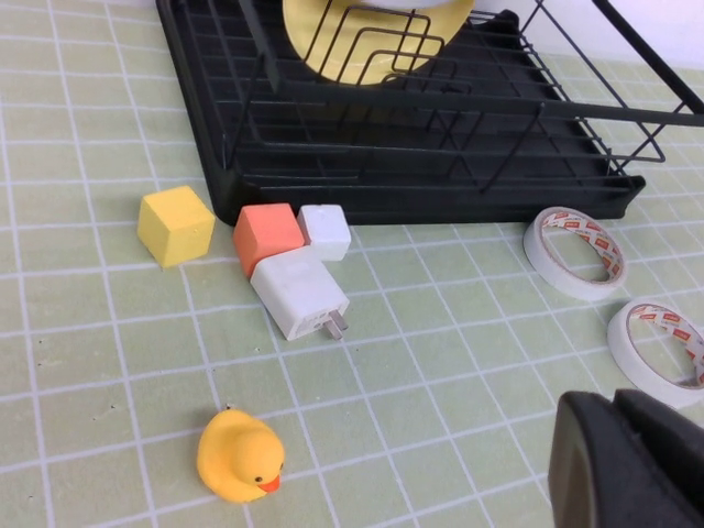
1. Depth-wise, which is further back, pixel (509, 319) or pixel (444, 463)?
Pixel (509, 319)
2. Pick the nearer of pixel (520, 243) and pixel (228, 275).
Pixel (228, 275)
3. Nearer to camera: pixel (394, 67), or pixel (428, 351)?
Pixel (428, 351)
4. So is pixel (332, 24) further from the camera than 25 centimetres, would you say? Answer yes or no.
Yes
5. What's the spatial distance between pixel (444, 463) and pixel (509, 319)?
Roughly 14.8 centimetres
6. I'd like to know the distance between pixel (394, 67) and pixel (520, 243).
Roughly 20.7 centimetres
